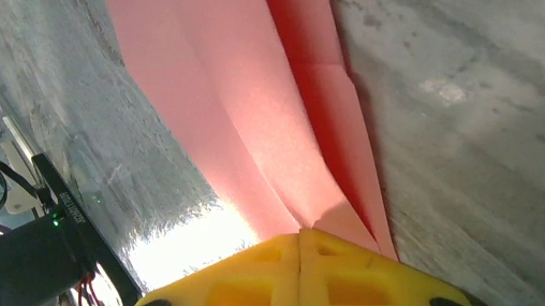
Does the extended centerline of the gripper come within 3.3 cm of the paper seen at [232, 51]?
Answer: no
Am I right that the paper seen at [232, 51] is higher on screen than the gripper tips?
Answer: Yes.
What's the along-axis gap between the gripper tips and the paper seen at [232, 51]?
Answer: Still 0.5 in.
